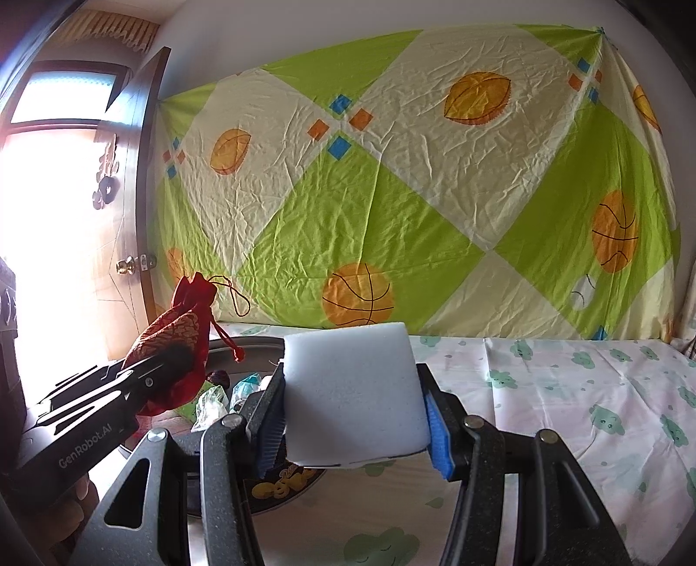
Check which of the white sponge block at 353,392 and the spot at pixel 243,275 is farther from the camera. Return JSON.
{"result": "spot at pixel 243,275"}

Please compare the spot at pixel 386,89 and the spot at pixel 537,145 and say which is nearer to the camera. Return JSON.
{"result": "spot at pixel 537,145"}

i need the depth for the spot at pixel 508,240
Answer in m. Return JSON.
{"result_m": 0.400}

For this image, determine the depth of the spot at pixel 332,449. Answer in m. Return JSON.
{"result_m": 0.084}

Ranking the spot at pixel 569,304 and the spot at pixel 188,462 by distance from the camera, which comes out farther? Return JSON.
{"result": "spot at pixel 569,304"}

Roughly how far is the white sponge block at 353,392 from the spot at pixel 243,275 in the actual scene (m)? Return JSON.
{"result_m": 0.574}

